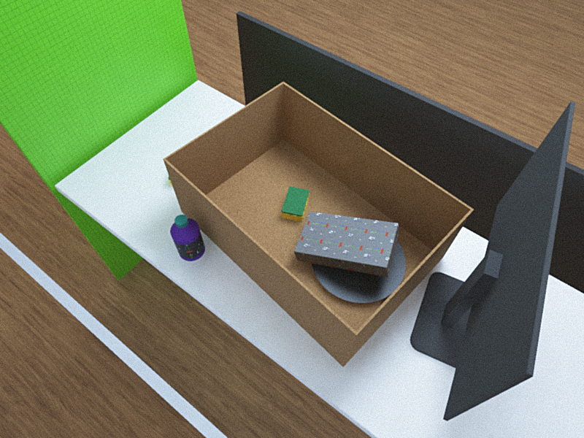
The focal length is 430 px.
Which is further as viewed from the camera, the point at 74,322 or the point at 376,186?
the point at 74,322

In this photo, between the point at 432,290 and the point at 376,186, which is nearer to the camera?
the point at 432,290

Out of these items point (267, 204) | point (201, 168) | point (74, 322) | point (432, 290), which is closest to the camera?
point (432, 290)

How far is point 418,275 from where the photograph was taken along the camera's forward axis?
37.29 inches

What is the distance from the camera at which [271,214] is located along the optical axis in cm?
119.6

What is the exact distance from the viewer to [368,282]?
1080 millimetres

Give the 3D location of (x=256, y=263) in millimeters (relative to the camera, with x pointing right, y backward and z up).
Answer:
(-80, -976, -102)

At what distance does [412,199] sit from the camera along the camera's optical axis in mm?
1071

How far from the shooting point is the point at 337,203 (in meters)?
1.219

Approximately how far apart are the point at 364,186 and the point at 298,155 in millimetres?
244

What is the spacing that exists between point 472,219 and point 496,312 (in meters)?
0.817

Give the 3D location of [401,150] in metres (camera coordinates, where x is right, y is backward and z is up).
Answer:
(0.372, -1.463, 0.235)

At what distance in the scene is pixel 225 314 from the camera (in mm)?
1036

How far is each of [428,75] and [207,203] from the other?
2.024 meters

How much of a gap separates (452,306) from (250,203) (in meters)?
0.590

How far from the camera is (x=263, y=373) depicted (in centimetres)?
158.0

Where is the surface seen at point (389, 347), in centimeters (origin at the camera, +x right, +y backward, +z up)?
(22.6, -99.7, -29.7)

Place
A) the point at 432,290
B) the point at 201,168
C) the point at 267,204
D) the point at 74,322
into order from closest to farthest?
the point at 432,290, the point at 201,168, the point at 267,204, the point at 74,322

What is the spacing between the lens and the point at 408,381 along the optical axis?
955 mm

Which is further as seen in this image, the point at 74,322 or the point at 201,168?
the point at 74,322

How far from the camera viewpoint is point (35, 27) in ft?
3.260

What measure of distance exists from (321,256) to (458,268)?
1.200 ft

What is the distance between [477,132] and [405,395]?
752 millimetres
